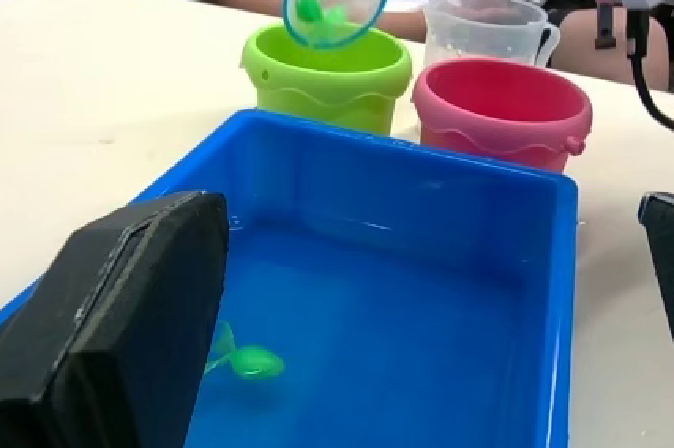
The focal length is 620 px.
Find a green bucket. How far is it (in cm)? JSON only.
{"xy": [349, 87], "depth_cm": 37.6}
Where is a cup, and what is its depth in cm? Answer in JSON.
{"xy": [472, 24], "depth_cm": 40.9}
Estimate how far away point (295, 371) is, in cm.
28.2
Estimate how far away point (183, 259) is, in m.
0.076
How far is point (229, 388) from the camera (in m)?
0.269
